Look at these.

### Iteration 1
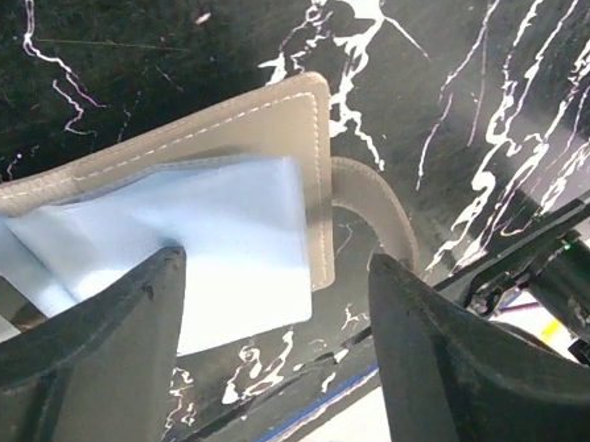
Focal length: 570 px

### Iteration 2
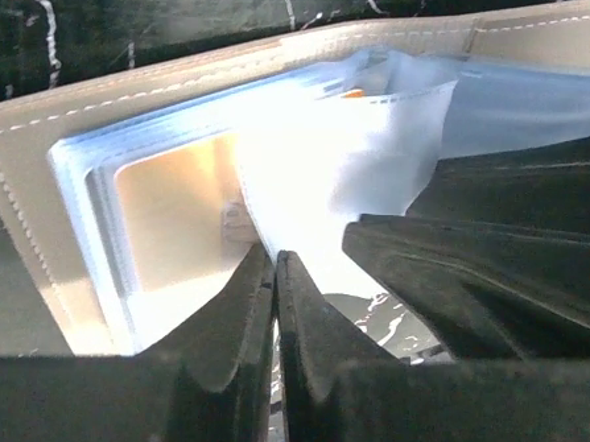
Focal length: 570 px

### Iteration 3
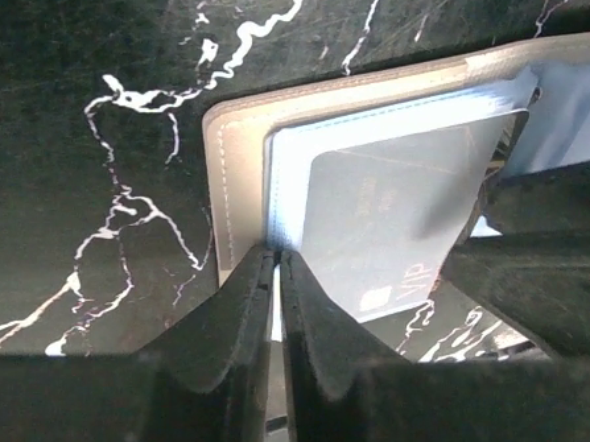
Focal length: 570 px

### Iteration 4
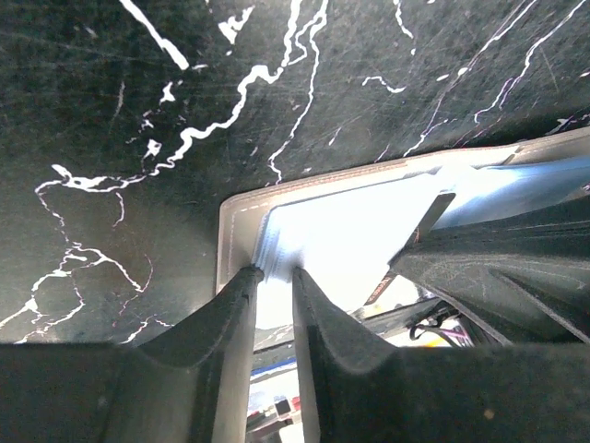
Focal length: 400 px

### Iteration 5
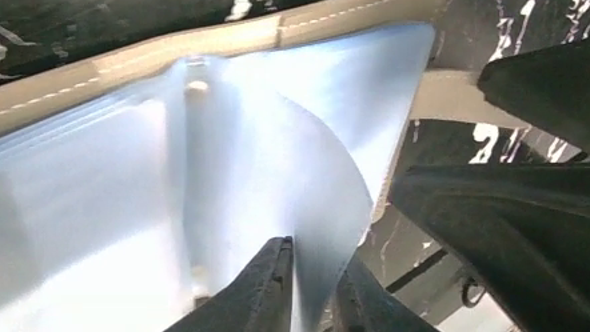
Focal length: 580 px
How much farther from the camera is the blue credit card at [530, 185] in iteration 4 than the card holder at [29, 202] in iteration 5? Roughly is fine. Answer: 33 mm
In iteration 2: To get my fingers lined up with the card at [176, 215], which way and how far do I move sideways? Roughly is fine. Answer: 21 mm left
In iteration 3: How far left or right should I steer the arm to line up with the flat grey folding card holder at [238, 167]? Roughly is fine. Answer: 7 mm left
